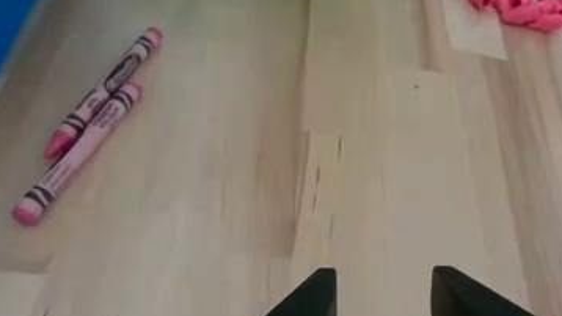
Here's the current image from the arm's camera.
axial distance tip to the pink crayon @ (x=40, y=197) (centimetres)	9
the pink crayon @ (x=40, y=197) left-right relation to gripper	left
